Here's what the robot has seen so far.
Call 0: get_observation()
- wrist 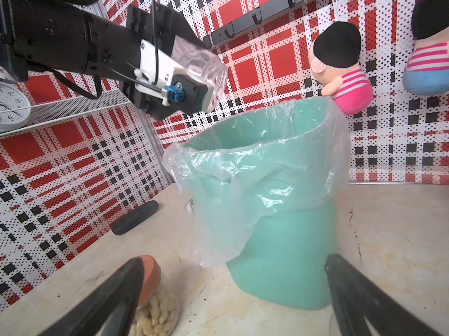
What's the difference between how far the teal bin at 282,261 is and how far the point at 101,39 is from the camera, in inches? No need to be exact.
2 inches.
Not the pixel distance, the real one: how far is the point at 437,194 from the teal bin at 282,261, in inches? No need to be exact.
16 inches.
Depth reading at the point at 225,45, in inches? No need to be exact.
22 inches.
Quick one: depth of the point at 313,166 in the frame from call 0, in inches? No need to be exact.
7 inches.
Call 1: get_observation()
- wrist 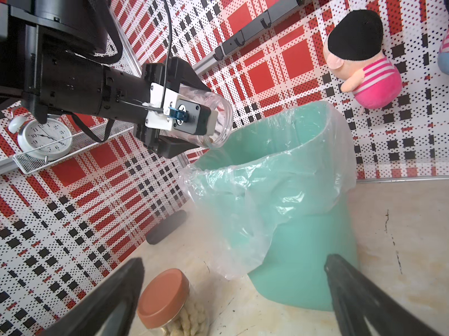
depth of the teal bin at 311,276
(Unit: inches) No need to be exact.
10 inches.
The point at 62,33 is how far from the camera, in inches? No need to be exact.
7 inches.
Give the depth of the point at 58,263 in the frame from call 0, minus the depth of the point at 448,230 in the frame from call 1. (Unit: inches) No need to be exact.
13 inches.
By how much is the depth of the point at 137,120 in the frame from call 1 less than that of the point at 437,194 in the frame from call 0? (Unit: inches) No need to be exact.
5 inches.
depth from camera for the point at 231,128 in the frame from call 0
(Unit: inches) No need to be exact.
16 inches.
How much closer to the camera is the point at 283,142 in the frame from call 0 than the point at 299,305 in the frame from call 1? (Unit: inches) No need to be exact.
5 inches.
